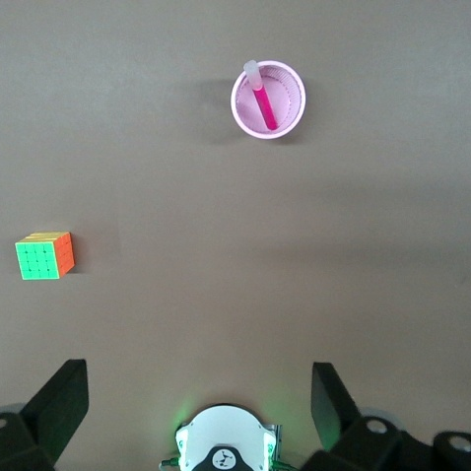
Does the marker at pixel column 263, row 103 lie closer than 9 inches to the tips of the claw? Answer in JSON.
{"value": false}
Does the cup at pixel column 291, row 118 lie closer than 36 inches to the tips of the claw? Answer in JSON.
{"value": true}
